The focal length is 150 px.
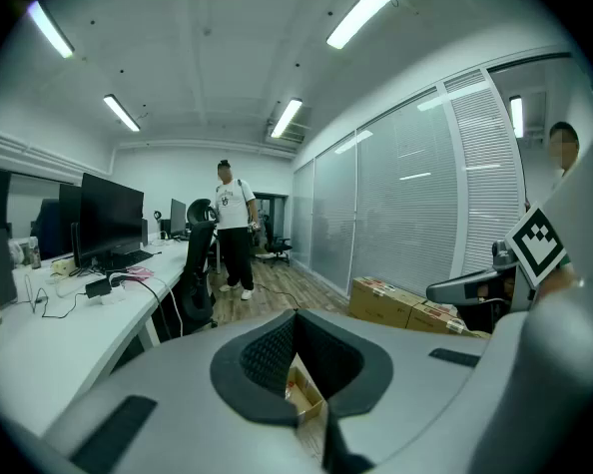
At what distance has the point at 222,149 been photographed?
3098 mm

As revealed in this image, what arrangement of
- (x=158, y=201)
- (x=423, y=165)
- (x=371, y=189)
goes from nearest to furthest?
(x=423, y=165) < (x=371, y=189) < (x=158, y=201)

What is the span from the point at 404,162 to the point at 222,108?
3.380 m

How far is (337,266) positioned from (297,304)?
33.12 inches

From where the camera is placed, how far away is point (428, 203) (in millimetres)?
1060

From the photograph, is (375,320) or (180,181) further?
(180,181)

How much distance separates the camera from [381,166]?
1485 millimetres

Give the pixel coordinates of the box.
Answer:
(309, 396)

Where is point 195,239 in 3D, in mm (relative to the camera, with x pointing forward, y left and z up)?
(672, 511, -14)

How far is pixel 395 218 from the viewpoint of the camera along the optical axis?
1373mm

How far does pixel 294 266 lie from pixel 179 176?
3341 mm

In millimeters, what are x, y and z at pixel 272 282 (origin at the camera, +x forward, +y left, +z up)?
(2361, 395, -747)

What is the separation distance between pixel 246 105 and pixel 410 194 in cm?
329.6

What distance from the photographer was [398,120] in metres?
1.195

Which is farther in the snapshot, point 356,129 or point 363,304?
point 356,129

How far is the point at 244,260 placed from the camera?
71.98 inches

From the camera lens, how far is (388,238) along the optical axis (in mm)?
1447

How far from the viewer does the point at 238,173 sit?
3.356 m
